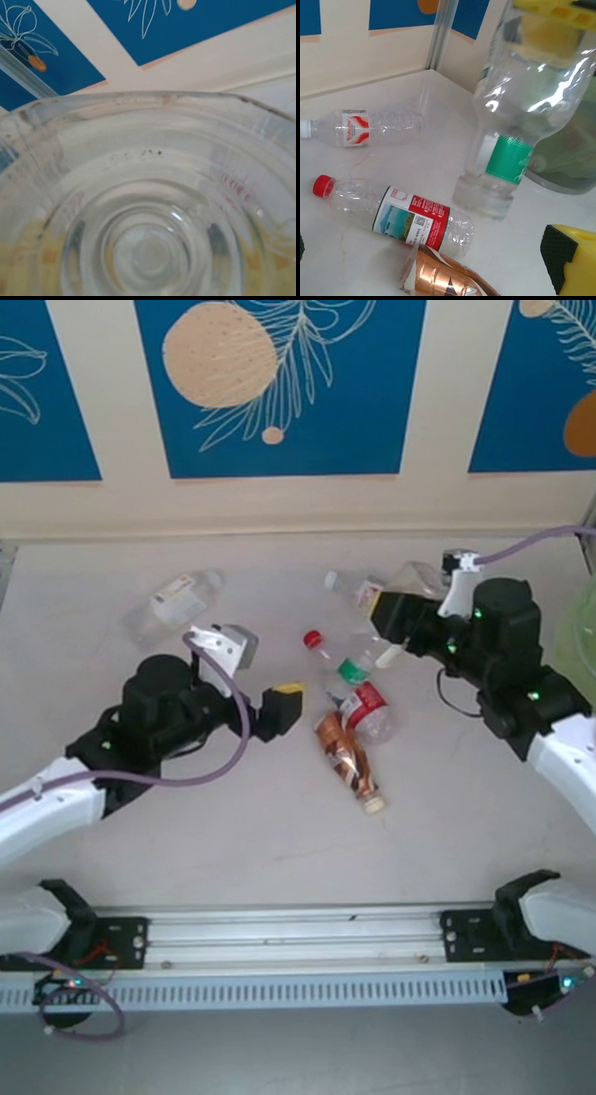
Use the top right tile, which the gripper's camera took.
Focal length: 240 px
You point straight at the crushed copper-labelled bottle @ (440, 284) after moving 2.4 cm to the right and 16.7 cm down.
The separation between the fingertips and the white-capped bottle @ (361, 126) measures 35.7 cm.
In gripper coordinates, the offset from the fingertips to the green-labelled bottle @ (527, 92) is 6.6 cm to the right, 3.8 cm up and 8.0 cm forward.
